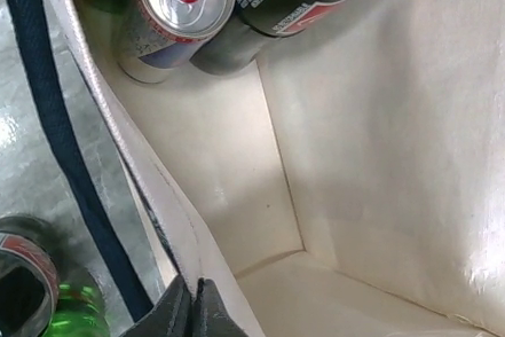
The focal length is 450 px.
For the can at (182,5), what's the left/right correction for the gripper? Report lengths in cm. left: 1.3 cm
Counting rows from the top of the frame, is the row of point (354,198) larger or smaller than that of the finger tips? smaller
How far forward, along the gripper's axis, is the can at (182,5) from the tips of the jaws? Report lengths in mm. about 155 mm
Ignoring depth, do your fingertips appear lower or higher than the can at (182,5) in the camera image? lower
